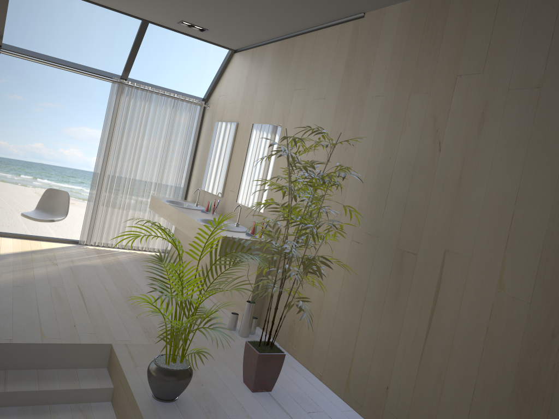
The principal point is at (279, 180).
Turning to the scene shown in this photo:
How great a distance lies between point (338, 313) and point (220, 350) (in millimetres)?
946

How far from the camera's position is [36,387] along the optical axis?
290 centimetres

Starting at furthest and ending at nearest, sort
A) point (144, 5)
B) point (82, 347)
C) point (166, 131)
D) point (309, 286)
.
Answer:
point (166, 131)
point (144, 5)
point (309, 286)
point (82, 347)

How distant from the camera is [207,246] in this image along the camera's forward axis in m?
2.73

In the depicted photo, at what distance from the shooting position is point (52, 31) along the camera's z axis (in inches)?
577

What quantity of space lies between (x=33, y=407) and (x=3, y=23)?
4065 millimetres

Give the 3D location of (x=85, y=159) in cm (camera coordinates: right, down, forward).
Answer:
(-618, -67, 1540)

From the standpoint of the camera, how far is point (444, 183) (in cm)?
281

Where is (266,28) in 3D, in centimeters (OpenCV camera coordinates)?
(-13, -150, 474)

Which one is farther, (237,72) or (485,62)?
(237,72)

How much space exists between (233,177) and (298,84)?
1.40 meters

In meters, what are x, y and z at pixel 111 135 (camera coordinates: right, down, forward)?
(-2.06, -0.56, 5.92)

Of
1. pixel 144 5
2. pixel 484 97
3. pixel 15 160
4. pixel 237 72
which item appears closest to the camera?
pixel 484 97

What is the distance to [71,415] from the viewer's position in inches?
113

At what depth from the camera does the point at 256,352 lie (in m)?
3.03

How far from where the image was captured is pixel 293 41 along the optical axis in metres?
4.71

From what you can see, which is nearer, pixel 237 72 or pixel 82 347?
pixel 82 347

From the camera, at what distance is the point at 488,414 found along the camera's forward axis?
2.33 m

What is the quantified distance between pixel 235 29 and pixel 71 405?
3.69 m

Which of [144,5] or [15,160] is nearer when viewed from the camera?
[144,5]

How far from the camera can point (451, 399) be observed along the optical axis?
2.52m

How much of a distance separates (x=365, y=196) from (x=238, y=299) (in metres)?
1.77

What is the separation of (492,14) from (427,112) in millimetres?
649
